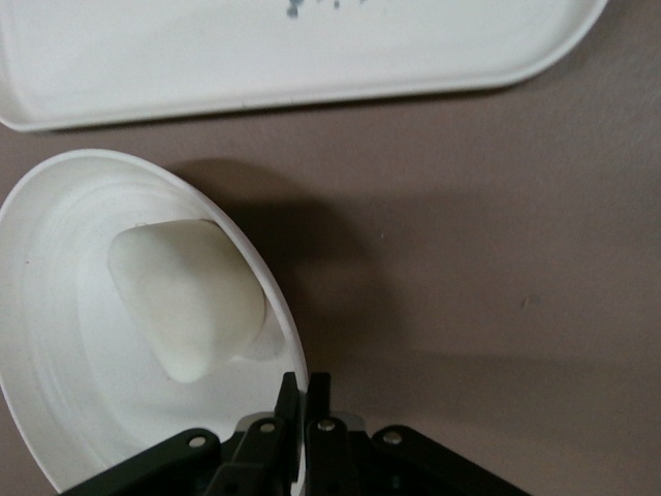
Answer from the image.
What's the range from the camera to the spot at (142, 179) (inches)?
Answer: Close to 7.6 in.
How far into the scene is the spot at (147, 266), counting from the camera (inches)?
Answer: That's 6.2 in.
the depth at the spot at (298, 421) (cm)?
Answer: The spot at (298, 421) sits about 13.5 cm away.
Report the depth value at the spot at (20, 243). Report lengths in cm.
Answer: Around 21.4 cm.
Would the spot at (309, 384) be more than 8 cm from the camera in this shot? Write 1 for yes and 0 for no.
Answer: 1
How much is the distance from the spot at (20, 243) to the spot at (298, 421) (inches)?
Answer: My estimate is 7.3 in.
